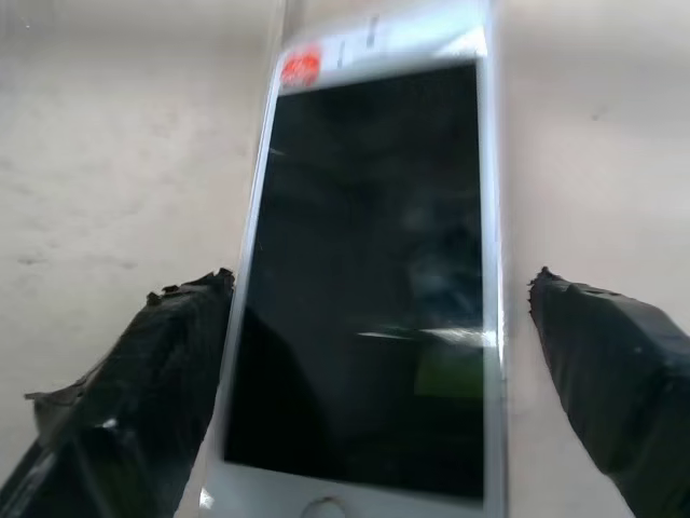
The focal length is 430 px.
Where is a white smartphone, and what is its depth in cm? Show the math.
Pixel: (371, 281)
Edges: (242, 259), (501, 259)
Size in the image = 501 - 242 = 259 px
Real size ≈ 5.6 cm
Depth = focal length * real size / size in the image = 430 * 5.6 / 259 = 9.3 cm
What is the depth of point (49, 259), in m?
0.109
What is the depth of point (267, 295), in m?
0.094
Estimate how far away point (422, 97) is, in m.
0.098
